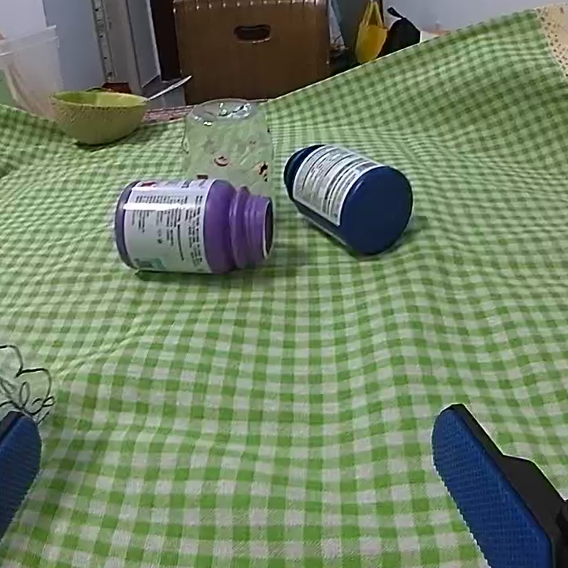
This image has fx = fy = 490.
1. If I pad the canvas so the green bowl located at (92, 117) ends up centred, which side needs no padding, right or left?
right
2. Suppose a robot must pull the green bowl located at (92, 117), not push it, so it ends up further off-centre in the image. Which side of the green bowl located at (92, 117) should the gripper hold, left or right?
left
